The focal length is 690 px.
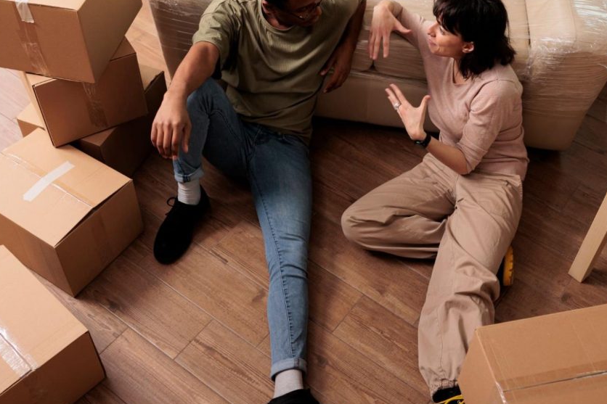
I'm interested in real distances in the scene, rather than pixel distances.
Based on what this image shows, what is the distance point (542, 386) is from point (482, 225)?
55 cm

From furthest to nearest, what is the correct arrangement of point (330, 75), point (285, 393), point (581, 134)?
point (581, 134), point (330, 75), point (285, 393)

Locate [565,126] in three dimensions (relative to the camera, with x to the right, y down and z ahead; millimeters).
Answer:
(784, -226, 2038)

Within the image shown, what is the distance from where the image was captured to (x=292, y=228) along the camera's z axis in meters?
1.84

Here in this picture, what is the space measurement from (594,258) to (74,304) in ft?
4.50

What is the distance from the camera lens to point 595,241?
5.83ft

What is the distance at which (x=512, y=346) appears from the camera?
135cm

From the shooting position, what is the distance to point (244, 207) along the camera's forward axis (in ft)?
6.71

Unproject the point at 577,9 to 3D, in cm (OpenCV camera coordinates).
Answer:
(77, -54, 189)

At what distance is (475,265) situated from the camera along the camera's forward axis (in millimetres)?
1712

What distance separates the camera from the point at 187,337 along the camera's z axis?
1773 millimetres

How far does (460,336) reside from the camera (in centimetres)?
162

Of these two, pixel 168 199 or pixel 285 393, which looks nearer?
pixel 285 393

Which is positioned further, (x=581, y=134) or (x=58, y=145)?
(x=581, y=134)

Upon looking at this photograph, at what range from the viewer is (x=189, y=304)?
1.83m

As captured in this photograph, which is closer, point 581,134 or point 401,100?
point 401,100

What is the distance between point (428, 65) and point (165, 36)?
0.78m

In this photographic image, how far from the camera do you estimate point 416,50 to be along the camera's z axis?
194 centimetres

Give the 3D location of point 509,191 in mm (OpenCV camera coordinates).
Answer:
(544, -27, 1809)

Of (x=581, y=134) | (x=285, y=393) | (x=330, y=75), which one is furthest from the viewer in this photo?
(x=581, y=134)

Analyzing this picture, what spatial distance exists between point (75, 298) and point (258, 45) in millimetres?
814

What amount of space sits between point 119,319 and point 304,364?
50cm

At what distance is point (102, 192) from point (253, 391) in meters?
0.62
